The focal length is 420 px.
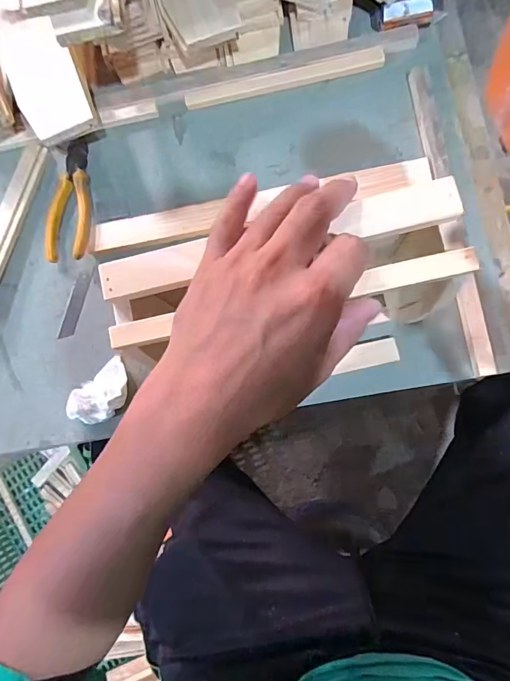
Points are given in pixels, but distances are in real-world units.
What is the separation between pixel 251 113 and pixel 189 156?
86 millimetres

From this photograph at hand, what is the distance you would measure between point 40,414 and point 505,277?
1.735ft

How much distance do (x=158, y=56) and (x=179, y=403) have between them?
1.494 feet

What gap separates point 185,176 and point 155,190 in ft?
0.126

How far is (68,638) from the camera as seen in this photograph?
26.8cm

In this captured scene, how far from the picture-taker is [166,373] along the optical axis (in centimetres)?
22.7

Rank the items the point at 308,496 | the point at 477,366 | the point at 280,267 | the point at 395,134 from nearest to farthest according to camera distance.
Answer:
1. the point at 280,267
2. the point at 477,366
3. the point at 395,134
4. the point at 308,496

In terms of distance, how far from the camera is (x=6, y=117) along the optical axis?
0.456 metres

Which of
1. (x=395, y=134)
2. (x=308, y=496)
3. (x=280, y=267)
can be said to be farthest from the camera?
(x=308, y=496)

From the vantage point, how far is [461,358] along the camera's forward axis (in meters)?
0.439

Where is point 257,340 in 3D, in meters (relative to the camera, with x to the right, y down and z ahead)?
(0.001, 0.000, 0.206)

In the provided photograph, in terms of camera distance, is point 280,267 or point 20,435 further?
point 20,435

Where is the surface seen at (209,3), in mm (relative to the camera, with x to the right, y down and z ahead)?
(-47, -342, 430)

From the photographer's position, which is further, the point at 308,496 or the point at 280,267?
the point at 308,496

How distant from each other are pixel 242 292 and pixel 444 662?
378 mm

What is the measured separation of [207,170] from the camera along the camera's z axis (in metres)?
0.494

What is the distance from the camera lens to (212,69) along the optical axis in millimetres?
489

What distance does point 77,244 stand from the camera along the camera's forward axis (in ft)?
1.540

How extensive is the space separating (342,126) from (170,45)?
217 mm

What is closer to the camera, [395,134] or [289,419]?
[395,134]

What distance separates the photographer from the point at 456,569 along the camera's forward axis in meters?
0.405

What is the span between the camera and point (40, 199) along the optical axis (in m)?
0.497

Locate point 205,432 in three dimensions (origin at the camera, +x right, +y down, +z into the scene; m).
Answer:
(-0.025, 0.046, 0.213)
